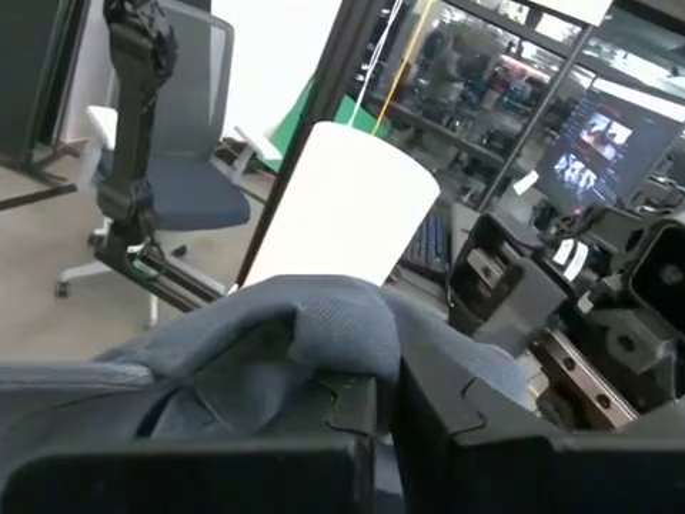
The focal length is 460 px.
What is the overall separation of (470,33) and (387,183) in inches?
146.03

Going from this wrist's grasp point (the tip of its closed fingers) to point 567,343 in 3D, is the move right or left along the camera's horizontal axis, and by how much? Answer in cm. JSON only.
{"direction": "right", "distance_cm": 9.3}

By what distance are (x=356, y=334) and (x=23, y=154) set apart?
3113 millimetres

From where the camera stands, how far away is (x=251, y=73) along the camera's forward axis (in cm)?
230.2

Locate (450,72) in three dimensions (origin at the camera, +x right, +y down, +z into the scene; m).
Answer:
(0.881, -1.511, 3.779)

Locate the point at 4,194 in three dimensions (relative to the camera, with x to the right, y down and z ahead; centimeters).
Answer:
(-174.4, -32.0, 235.7)

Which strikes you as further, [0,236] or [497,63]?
[497,63]

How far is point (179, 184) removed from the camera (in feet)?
6.088

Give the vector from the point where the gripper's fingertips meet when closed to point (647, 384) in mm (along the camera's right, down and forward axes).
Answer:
(117, 35, 83)

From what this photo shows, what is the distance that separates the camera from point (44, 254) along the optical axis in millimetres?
2105

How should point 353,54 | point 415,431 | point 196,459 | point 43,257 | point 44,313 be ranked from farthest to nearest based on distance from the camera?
point 43,257 → point 44,313 → point 353,54 → point 415,431 → point 196,459

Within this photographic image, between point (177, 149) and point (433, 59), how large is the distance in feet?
8.351

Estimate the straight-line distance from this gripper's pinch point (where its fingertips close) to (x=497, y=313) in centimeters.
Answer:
12.4

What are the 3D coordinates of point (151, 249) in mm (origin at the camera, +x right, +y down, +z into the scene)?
(-356, -15, 860)

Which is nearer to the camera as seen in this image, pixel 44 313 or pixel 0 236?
pixel 44 313

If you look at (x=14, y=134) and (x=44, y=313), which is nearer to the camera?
(x=44, y=313)

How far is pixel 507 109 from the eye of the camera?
3.772m

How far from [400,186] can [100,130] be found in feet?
4.469

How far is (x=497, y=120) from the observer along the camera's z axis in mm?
3817

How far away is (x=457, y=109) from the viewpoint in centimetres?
385.9

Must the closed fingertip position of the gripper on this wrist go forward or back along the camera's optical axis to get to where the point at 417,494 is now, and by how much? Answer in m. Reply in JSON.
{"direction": "back", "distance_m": 0.035}

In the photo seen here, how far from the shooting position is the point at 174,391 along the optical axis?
0.088 meters

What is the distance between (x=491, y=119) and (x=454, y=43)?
67.4 centimetres

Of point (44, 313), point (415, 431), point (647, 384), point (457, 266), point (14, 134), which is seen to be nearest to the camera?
point (415, 431)

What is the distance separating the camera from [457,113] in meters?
3.870

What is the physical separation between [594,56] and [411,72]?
1452 mm

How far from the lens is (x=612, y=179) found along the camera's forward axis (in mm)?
983
